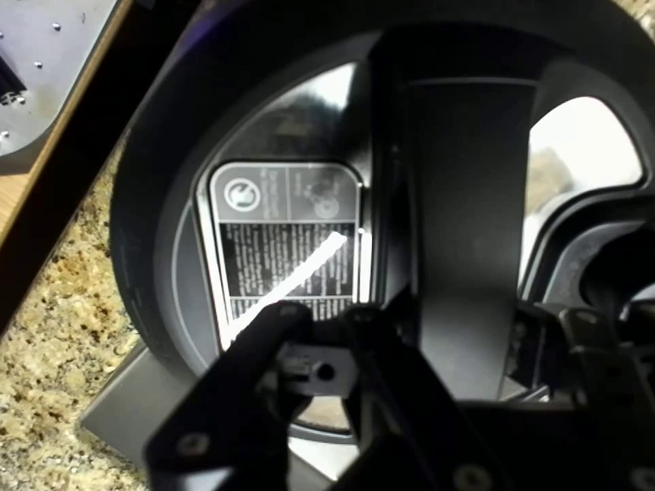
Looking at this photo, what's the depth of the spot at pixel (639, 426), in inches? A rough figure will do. ~3 in
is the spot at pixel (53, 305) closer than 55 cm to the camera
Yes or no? yes
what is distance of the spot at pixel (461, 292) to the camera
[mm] ~134 mm
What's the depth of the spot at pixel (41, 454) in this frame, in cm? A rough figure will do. ~50 cm
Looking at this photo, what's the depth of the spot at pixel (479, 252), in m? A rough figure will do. ~0.13 m
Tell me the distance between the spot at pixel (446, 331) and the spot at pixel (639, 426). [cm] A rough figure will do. ~6 cm
